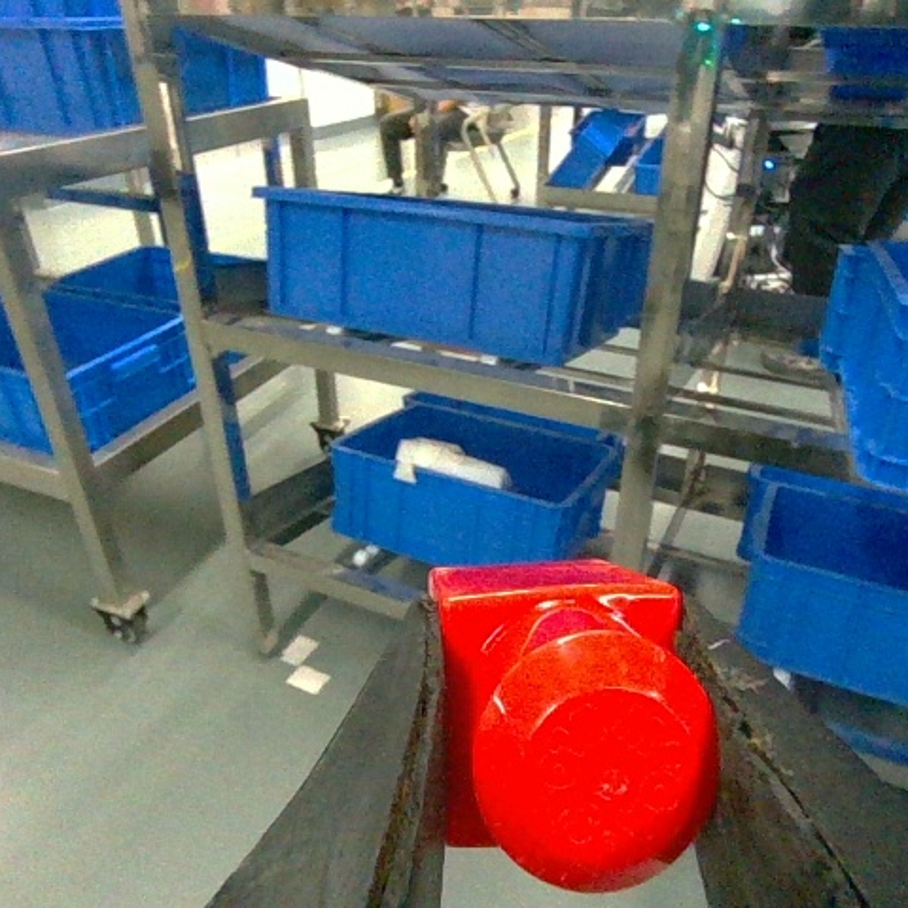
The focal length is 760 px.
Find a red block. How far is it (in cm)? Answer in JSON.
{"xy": [583, 765], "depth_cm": 7.3}
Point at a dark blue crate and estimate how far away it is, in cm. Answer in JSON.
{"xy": [125, 354], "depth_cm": 135.8}
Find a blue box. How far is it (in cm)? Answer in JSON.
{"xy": [532, 284], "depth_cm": 92.5}
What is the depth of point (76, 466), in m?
1.26
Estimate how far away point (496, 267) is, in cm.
93.4
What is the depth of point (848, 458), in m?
0.80
